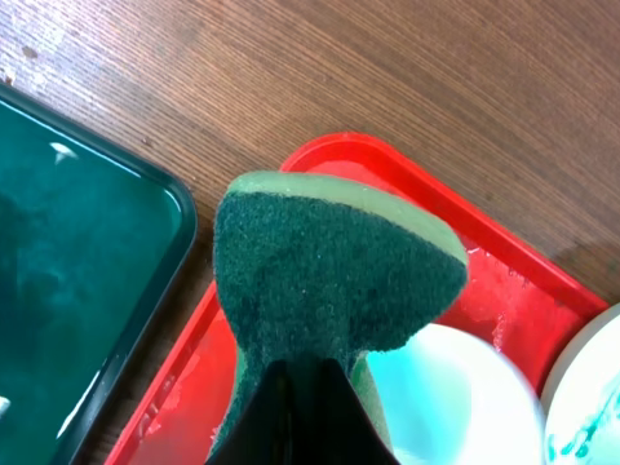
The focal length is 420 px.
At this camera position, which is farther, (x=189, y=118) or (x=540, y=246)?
(x=540, y=246)

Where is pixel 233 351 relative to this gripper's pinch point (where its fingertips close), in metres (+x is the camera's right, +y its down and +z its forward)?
(-0.044, 0.036, 0.150)

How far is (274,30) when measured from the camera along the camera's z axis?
0.238m

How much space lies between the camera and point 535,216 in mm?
294

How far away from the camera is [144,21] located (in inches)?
8.66

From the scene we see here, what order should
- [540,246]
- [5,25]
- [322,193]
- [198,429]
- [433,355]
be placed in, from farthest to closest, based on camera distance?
[540,246] → [433,355] → [198,429] → [5,25] → [322,193]

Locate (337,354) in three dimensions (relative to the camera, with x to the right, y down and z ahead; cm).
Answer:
(0.6, 2.6, 9.1)

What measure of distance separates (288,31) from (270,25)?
0.011 m

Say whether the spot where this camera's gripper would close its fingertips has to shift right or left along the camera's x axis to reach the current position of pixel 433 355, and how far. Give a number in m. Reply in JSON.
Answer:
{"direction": "right", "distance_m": 0.080}

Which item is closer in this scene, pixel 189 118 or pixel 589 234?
pixel 189 118

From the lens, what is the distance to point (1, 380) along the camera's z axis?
215 mm

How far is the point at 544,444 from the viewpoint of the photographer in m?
0.293

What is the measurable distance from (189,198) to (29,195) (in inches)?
3.10

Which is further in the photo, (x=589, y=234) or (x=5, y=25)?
(x=589, y=234)

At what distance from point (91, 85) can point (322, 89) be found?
0.411 feet

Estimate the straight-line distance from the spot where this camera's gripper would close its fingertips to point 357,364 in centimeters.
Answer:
1.5

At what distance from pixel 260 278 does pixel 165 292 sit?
15.5cm

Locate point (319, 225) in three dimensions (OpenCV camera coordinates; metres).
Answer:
(0.002, -0.002, 0.089)

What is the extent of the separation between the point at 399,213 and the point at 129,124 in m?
0.180

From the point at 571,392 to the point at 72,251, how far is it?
1.104 ft

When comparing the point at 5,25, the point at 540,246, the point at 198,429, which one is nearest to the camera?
the point at 5,25

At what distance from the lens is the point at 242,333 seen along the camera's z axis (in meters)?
0.095

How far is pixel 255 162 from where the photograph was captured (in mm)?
241

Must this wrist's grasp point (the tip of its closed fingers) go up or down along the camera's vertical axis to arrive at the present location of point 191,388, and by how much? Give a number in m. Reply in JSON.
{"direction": "down", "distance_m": 0.056}

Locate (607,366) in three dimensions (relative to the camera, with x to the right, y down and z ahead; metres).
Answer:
(0.213, 0.096, 0.298)

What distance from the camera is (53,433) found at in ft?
0.733

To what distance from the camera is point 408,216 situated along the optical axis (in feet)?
0.317
